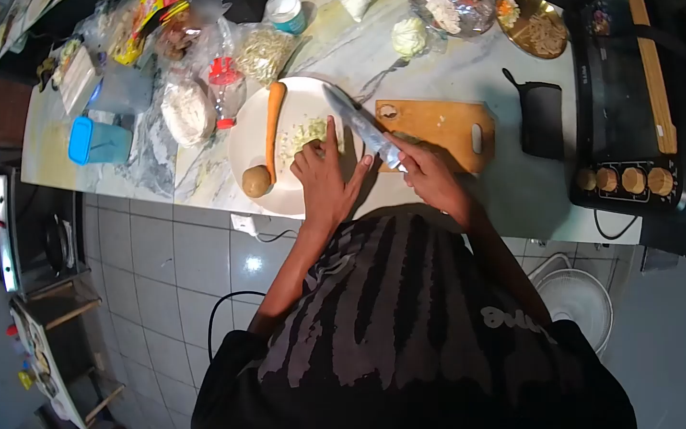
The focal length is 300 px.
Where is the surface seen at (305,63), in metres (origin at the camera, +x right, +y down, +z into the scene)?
(-0.081, -0.294, 0.526)

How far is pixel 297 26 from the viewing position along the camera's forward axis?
0.479 metres

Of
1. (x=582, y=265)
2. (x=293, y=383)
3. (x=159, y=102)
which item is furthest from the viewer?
(x=582, y=265)

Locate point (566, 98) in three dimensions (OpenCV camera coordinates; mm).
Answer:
(487, -259, 476)

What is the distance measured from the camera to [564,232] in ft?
1.646

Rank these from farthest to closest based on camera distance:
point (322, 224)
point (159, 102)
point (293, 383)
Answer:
point (159, 102)
point (322, 224)
point (293, 383)

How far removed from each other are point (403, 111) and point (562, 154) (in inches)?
14.22

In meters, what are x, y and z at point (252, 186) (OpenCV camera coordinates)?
(-0.161, -0.048, 0.504)

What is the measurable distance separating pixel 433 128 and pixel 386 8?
0.930ft

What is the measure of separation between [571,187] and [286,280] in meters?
0.610

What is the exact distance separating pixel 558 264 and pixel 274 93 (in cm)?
171.5

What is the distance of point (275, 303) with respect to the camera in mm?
438

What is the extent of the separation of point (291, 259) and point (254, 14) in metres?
0.498

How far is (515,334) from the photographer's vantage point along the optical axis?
20.8 centimetres

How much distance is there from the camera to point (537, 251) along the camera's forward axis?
4.559 ft

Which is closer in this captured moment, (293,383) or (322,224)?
(293,383)

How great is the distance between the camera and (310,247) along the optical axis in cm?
44.9

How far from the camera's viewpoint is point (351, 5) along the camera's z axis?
0.472 m

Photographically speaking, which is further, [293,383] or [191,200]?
[191,200]

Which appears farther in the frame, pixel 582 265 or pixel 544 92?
pixel 582 265

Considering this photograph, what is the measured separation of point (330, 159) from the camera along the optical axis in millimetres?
443

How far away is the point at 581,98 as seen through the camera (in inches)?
17.64

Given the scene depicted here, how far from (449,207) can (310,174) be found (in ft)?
0.703
